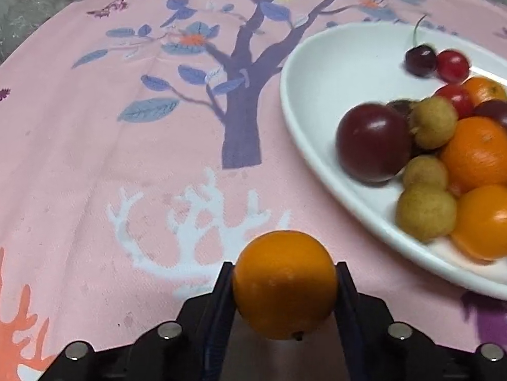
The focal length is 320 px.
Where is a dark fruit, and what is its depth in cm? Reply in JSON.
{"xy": [374, 142], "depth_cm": 13.8}
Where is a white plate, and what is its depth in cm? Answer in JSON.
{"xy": [345, 66], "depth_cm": 22.2}
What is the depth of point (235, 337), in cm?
11.8
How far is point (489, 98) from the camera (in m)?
0.18
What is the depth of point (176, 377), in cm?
6.5
